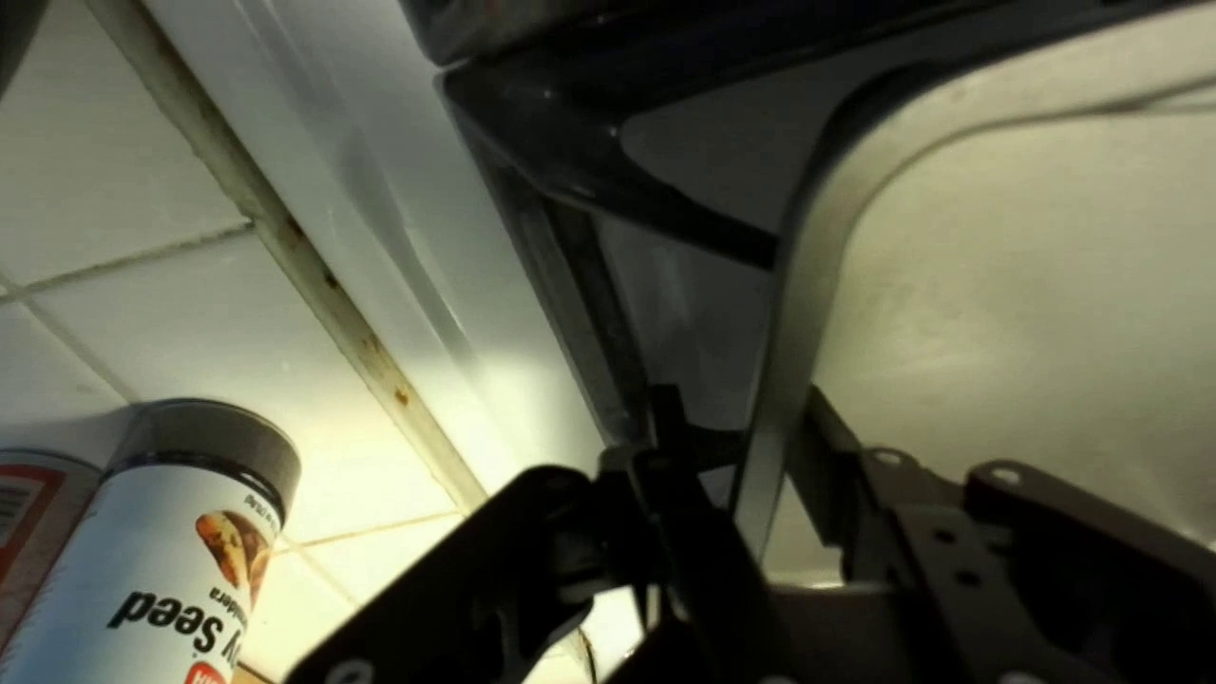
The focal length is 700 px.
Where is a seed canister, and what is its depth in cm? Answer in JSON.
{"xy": [137, 618], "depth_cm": 14.2}
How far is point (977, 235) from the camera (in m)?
0.165
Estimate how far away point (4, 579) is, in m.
0.167
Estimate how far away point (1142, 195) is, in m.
0.158
